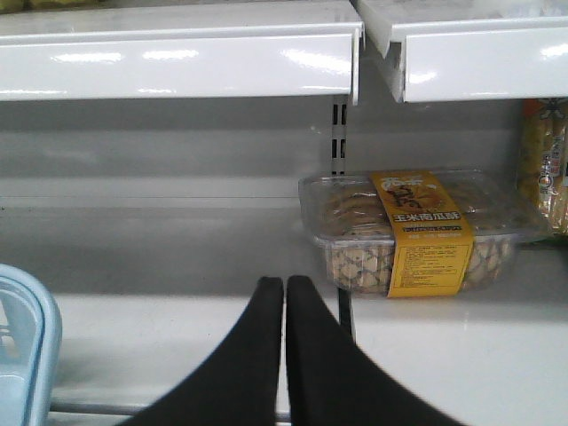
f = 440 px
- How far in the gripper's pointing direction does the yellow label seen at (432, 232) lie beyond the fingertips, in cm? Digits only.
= 26.4
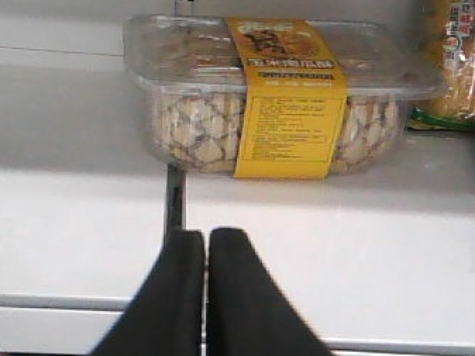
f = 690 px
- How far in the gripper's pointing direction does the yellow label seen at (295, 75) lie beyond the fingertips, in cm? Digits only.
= 35.5
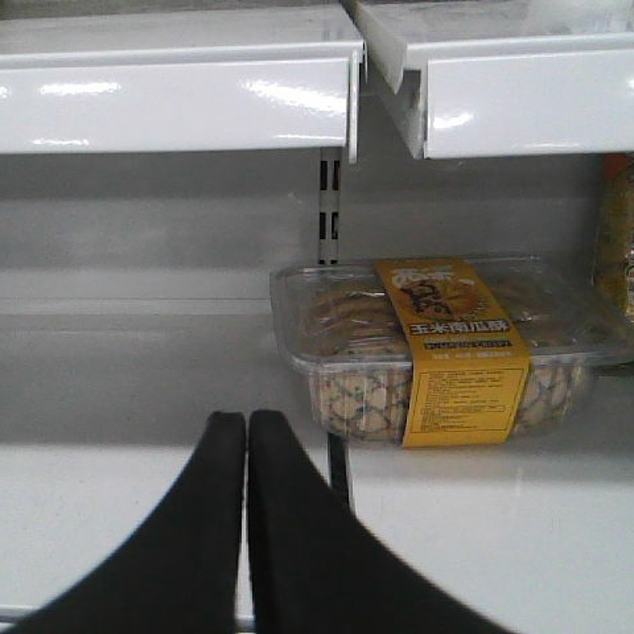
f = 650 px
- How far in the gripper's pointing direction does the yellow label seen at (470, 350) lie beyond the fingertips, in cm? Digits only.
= 26.3
